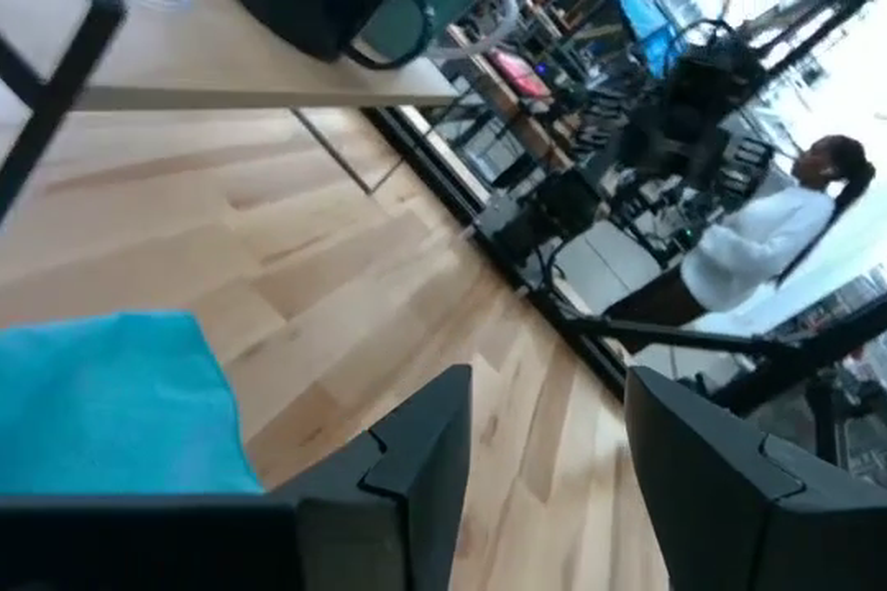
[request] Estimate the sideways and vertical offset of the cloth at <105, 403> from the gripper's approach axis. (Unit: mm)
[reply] 200 millimeters to the left, 75 millimeters down
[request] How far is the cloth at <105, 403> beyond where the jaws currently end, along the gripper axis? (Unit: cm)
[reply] around 11.9 centimeters
